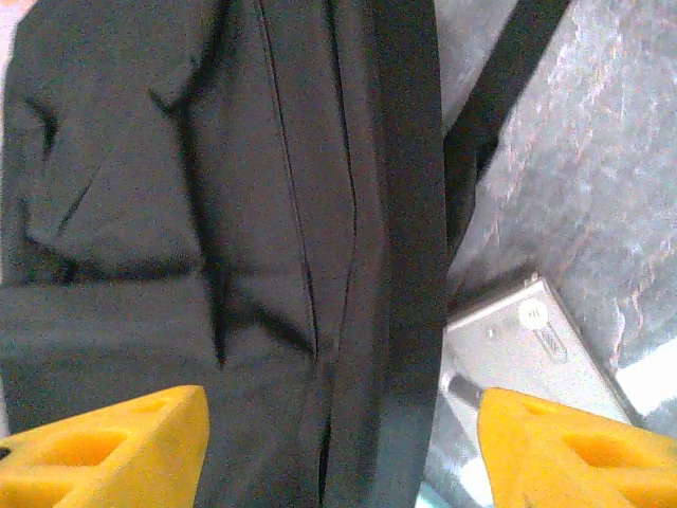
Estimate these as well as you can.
> Which object lies further away from the lens, the surface at (487, 231) or the surface at (604, 134)?
I'd go with the surface at (487, 231).
> If I'm looking through this camera, how far away is the surface at (617, 373)?
About 24.0cm.
> How much larger is the depth of the surface at (621, 77) than that of the surface at (81, 486)?
Depth difference is 15.9cm.
